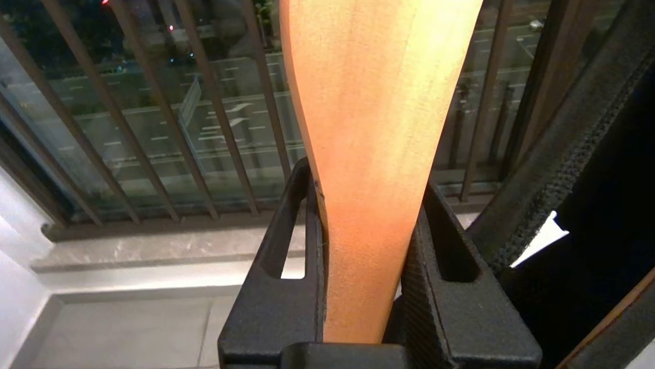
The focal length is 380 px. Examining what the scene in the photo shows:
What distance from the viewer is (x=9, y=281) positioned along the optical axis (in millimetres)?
1193

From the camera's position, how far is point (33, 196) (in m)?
1.10

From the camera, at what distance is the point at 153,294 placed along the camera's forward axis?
1.33 metres

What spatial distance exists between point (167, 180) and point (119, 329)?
614 millimetres

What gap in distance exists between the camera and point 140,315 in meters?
1.33

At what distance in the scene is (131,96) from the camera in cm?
88.7

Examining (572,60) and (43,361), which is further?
(43,361)

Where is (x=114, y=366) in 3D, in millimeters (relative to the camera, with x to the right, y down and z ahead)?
(-681, 584, 1196)

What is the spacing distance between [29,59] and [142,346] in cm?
92.6

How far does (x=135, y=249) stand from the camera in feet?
3.87

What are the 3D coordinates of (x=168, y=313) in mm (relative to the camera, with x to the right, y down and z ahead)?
(-561, 454, 1322)

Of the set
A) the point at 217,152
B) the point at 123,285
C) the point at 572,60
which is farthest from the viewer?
the point at 123,285

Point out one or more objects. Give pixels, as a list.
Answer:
- hanger (377, 144)

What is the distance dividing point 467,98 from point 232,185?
68.8cm

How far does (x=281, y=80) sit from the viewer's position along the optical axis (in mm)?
859

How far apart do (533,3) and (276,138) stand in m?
0.64

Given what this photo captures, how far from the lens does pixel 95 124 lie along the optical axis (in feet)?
3.11

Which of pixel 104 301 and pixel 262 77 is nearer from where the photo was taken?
pixel 262 77
